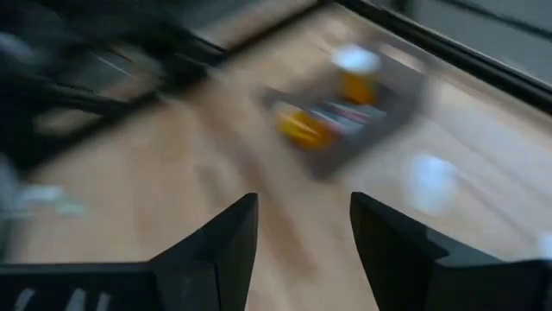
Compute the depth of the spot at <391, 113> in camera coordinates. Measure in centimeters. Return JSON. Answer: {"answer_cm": 38.4}
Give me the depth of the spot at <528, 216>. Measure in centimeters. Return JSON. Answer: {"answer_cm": 27.0}
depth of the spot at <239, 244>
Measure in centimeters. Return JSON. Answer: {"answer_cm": 7.5}
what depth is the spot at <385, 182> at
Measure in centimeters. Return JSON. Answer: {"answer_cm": 33.5}
